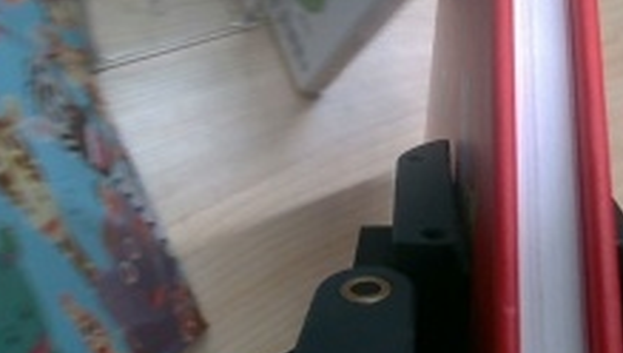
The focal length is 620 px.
Question: From this vantage point, how far off is pixel (81, 345)?
Answer: 19.5 cm

Question: From this vantage point, how far off is pixel (9, 283)?
Answer: 17.5 cm

Question: From this vantage point, how far off is pixel (297, 135)?
Answer: 33.4 cm

Question: From this vantage point, how far off is pixel (152, 314)?
Answer: 25.2 cm

Question: From this vantage point, how far off is pixel (237, 291)?
Answer: 31.0 cm

